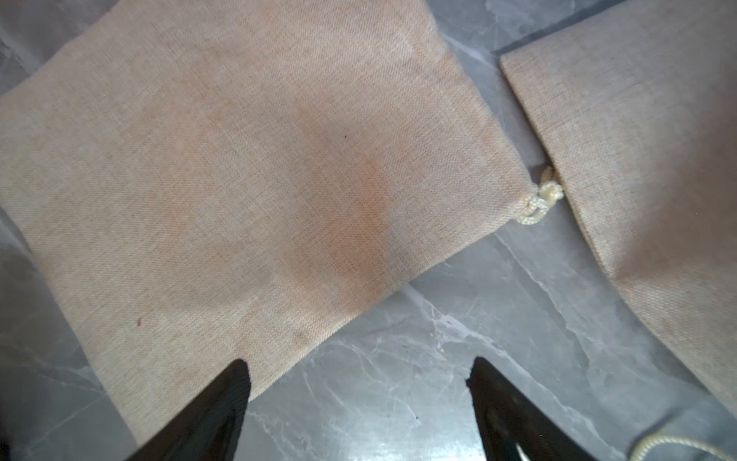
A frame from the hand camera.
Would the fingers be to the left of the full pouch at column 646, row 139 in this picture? yep
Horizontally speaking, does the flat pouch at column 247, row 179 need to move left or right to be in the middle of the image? right
